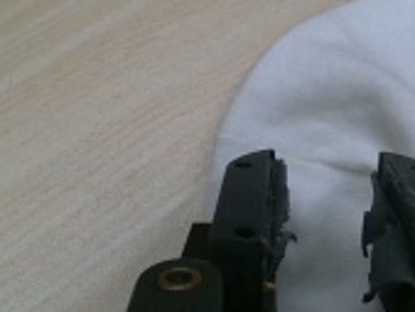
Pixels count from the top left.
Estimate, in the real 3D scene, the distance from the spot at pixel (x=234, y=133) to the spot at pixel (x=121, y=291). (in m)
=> 0.040 m
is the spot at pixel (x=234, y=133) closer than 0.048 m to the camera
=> nope
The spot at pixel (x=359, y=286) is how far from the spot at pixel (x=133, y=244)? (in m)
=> 0.049 m
